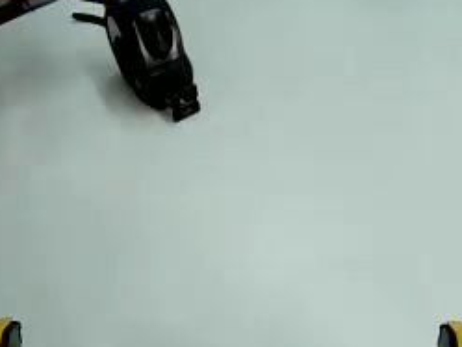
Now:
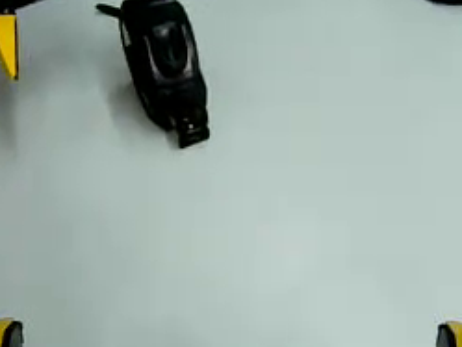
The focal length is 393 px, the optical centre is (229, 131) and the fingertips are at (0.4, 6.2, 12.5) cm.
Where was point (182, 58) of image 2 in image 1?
[169, 41]
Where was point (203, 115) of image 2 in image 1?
[193, 90]
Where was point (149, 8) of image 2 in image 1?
out of view
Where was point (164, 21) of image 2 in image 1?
[149, 8]
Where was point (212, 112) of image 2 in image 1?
[198, 90]
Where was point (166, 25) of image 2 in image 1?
[151, 11]
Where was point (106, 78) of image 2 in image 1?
[95, 73]
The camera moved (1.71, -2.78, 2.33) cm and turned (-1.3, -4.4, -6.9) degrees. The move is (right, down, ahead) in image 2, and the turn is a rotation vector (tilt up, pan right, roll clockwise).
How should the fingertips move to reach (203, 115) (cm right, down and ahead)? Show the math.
Match in image 1: (193, 90)
Lens distortion: small
Corrected for the turn = (193, 90) rotated by (1.3, 4.4, 6.9) degrees = (229, 79)
Shift in y = 79 - 115 = -36 px
Pixels from centre = 79 - 131 = -52 px
Depth = (focal length * move down - pixels from centre * move ahead) / shift = (393 * (-2.78) - (-52) * 2.33) / (-36) = (-1092.54 - (-121.16)) / (-36) = -971.38 / (-36) = 27.0 cm
Right of the camera = (x - centre x) * depth / focal length = (203 - 229) * 27.0 / 393 = -1.8 cm
Down from the camera = (y - centre y) * depth / focal length = (115 - 131) * 27.0 / 393 = -1.1 cm
From the fingertips = (right, down, depth) - fingertips = (-1.8, -1.1, 27.0) - (0.4, 6.2, 12.5) = (-2.2, -7.3, 14.5) cm
Is that point where the fingertips would close? no
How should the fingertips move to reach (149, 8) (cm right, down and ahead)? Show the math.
Match in image 1: out of view, so can't triangulate
Depth by eye ≈ 26.4 cm
Right of the camera ≈ -5.7 cm
Down from the camera ≈ -8.7 cm
From the fingertips = (right, down, depth) - fingertips = (-5.7, -8.7, 26.4) - (0.4, 6.2, 12.5) = (-6.1, -14.9, 13.9) cm
Is that point where the fingertips would close? no
